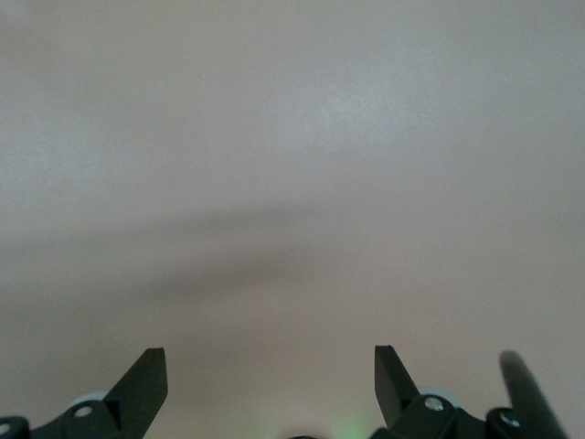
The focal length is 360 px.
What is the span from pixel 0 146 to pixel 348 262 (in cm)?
63.0

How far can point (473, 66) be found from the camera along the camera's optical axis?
0.57 m

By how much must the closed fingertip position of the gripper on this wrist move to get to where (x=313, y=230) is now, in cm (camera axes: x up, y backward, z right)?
(4.2, -45.3, 4.4)

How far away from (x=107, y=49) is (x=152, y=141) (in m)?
0.16

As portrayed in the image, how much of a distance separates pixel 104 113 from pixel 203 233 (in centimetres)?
25.8

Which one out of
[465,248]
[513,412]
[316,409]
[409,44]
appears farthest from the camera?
[316,409]

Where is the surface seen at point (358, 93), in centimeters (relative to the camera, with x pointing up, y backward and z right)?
(20.8, -57.7, 10.5)

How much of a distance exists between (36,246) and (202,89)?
1.337 ft

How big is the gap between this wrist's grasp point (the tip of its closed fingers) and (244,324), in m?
0.51

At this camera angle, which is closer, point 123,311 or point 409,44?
point 409,44

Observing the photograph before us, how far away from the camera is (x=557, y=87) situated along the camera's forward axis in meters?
0.57

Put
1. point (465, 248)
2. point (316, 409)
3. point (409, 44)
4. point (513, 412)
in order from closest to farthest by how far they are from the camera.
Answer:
point (513, 412) < point (409, 44) < point (465, 248) < point (316, 409)

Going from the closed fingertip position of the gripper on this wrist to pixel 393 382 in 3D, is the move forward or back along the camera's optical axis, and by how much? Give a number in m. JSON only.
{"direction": "back", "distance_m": 0.043}

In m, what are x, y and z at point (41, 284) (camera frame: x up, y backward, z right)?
(-0.116, -0.635, -0.459)

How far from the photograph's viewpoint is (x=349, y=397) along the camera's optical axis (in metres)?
0.67

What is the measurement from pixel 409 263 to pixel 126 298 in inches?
20.21

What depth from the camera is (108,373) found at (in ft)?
2.18

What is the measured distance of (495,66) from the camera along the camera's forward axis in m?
0.57

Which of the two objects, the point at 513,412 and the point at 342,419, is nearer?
the point at 513,412

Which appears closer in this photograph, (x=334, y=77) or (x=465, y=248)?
(x=334, y=77)

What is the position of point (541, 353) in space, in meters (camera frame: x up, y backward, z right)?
(-0.247, -0.652, 0.460)

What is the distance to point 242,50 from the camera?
1.865 ft

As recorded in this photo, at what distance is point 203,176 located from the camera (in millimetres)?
603

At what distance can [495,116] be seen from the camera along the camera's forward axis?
0.58 m

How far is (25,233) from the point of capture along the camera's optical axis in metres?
0.62

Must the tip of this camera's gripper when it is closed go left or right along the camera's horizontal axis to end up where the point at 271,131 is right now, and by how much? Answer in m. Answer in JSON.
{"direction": "left", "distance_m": 0.029}

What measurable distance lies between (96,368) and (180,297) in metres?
0.22
